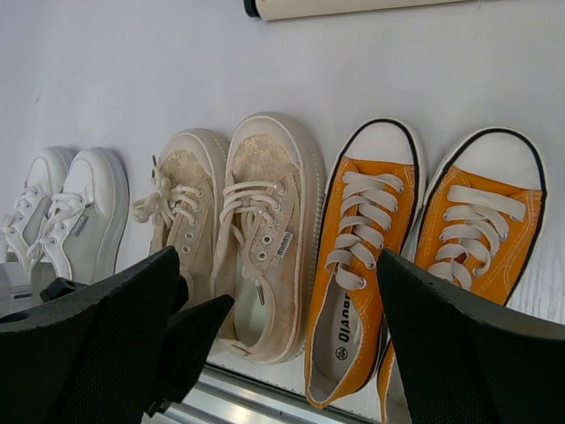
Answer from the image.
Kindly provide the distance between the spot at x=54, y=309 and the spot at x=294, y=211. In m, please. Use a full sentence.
distance from the spot at x=54, y=309 to the spot at x=294, y=211 is roughly 0.251 metres
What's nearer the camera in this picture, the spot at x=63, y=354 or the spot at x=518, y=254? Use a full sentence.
Between the spot at x=63, y=354 and the spot at x=518, y=254, the one more in the foreground is the spot at x=63, y=354.
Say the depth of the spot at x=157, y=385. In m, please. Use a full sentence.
The spot at x=157, y=385 sits 0.241 metres from the camera.
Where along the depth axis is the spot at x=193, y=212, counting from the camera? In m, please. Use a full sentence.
The camera is separated from the spot at x=193, y=212 by 0.343 metres.
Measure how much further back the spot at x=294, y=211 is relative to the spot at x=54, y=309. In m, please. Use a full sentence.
The distance from the camera to the spot at x=294, y=211 minus the distance to the spot at x=54, y=309 comes out to 0.242 metres.
